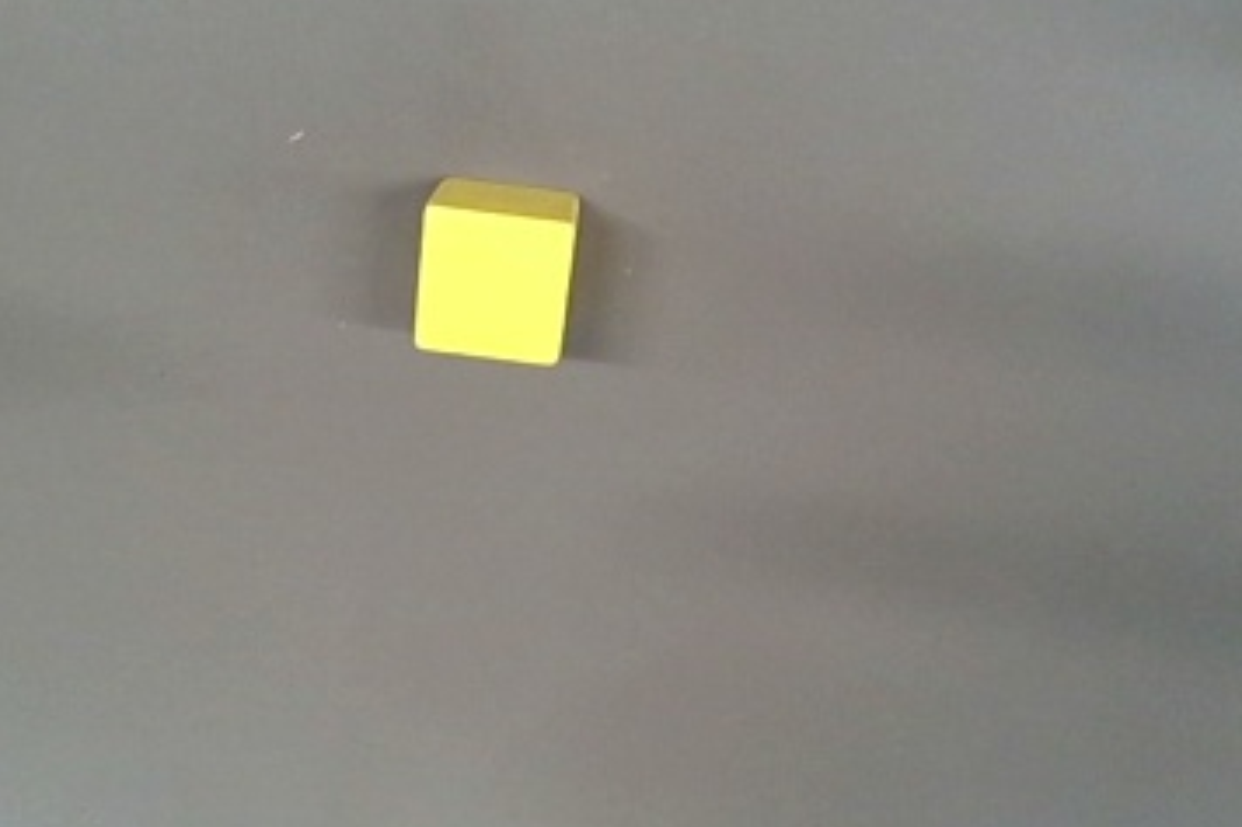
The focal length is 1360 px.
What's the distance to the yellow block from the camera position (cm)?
44.4 cm
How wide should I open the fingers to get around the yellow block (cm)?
5.0 cm
